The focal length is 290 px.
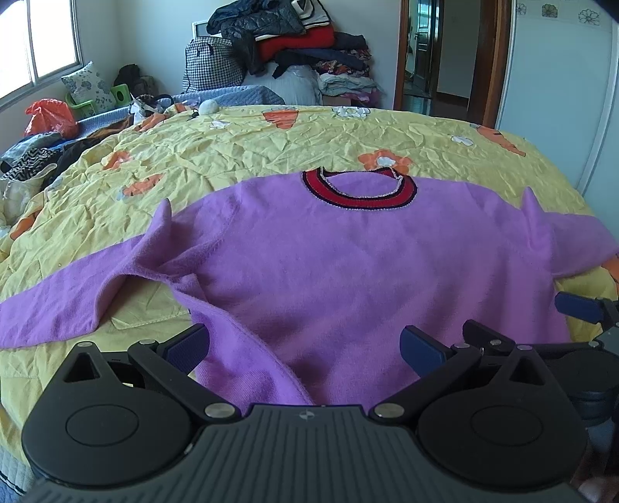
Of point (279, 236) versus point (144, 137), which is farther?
point (144, 137)

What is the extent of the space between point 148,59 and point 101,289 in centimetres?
301.1

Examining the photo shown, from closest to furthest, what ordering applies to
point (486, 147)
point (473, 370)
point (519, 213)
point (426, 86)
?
point (473, 370), point (519, 213), point (486, 147), point (426, 86)

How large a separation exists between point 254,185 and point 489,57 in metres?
2.628

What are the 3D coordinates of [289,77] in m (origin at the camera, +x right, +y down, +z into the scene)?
(-0.108, -1.246, 1.701)

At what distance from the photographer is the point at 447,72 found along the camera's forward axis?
303.3 centimetres

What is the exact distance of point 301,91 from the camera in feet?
5.687

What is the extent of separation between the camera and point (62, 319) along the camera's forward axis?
24.4 cm

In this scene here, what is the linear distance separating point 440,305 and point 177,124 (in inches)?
30.45

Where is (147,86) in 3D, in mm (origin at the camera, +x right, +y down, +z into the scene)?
(-1503, -1634, 2075)

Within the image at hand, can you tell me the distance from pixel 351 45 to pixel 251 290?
85.83 inches

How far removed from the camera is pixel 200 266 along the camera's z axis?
0.994 ft

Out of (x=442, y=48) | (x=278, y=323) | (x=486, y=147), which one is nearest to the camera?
(x=278, y=323)

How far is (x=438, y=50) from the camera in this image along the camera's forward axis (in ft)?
9.405

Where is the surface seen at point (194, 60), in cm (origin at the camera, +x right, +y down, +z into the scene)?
(-74.8, -133.8, 149.7)

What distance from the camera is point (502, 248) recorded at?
11.69 inches

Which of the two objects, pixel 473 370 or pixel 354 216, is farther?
pixel 354 216

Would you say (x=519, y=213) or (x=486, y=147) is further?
(x=486, y=147)

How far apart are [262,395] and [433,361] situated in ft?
0.458

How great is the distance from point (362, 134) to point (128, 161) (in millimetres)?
516

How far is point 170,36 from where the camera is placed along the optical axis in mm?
1884

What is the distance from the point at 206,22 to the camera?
176.2 cm

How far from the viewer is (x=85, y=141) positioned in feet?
2.105
